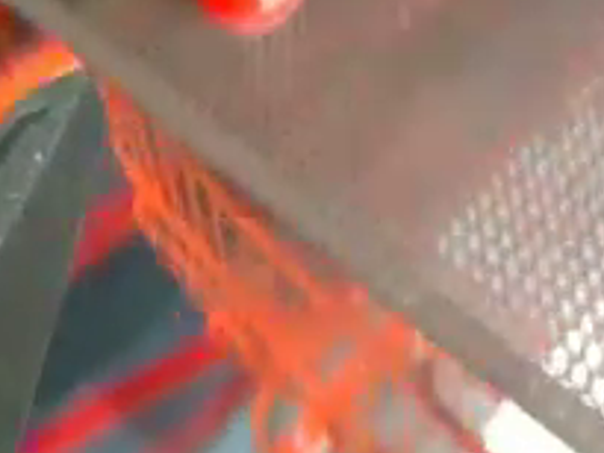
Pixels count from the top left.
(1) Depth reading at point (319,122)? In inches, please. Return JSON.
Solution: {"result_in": 20.1}
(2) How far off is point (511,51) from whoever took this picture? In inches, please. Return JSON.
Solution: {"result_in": 20.4}
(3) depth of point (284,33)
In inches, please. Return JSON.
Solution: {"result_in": 21.3}
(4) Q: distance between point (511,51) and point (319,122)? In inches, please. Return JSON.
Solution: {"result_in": 4.5}
